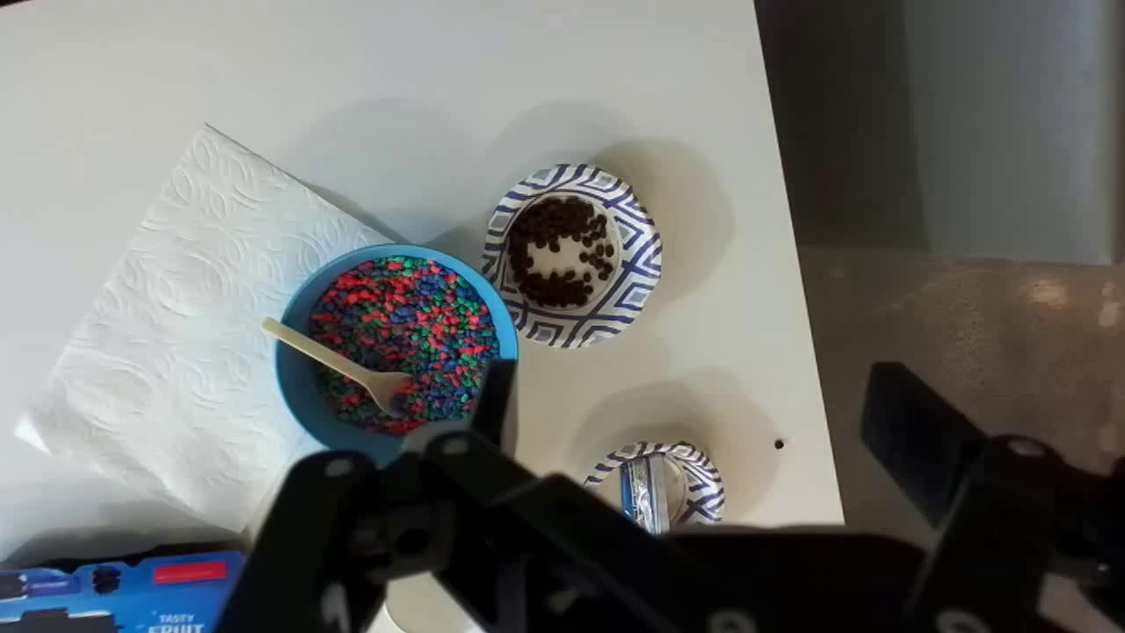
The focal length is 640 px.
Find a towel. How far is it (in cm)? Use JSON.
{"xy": [177, 334], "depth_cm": 49.9}
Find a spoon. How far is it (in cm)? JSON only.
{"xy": [327, 356], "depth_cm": 47.0}
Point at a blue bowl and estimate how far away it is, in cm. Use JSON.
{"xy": [308, 403], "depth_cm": 48.4}
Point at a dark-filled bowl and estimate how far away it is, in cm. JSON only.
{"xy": [635, 286], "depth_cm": 54.6}
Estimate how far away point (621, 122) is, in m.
0.537
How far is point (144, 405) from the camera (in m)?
0.507
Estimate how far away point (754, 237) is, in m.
0.592
